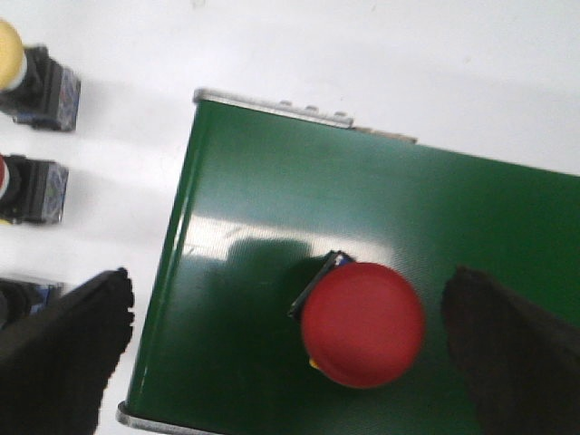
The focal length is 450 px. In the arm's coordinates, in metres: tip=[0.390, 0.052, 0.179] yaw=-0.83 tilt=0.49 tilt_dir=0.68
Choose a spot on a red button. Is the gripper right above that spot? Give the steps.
Red button: at (363, 317)
Where the gripper would land: (277, 294)
Offset right in the image ≈ 0.026 m
Offset up in the image ≈ -0.001 m
Image right, in the arm's axes = (cos(yaw), sin(yaw)) = (cos(-0.83), sin(-0.83)) = (0.675, -0.738)
Image up, in the arm's axes = (-sin(yaw), cos(yaw)) = (0.738, 0.675)
Move = offset right × image right + offset up × image up = 0.026 × (0.675, -0.738) + (-0.001) × (0.738, 0.675) = (0.017, -0.020) m
Goal = tip + move = (0.390, 0.052) + (0.017, -0.020) = (0.407, 0.032) m
Distance to move = √(0.017² + (-0.020)²) = 0.026 m
Lined up (within 0.02 m)? 0.026 ≥ 0.02, so no
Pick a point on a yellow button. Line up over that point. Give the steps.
Yellow button: at (11, 43)
Where the gripper would land: (277, 294)
Offset right in the image ≈ -0.127 m
Offset up in the image ≈ 0.113 m
Image right, in the arm's axes = (cos(yaw), sin(yaw)) = (cos(-0.83), sin(-0.83)) = (0.675, -0.738)
Image up, in the arm's axes = (-sin(yaw), cos(yaw)) = (0.738, 0.675)
Move = offset right × image right + offset up × image up = -0.127 × (0.675, -0.738) + 0.113 × (0.738, 0.675) = (-0.002, 0.170) m
Goal = tip + move = (0.390, 0.052) + (-0.002, 0.170) = (0.388, 0.222) m
Distance to move = √((-0.002)² + 0.170²) = 0.170 m
Lined up before the move (within 0.02 m)? 0.170 ≥ 0.02, so no
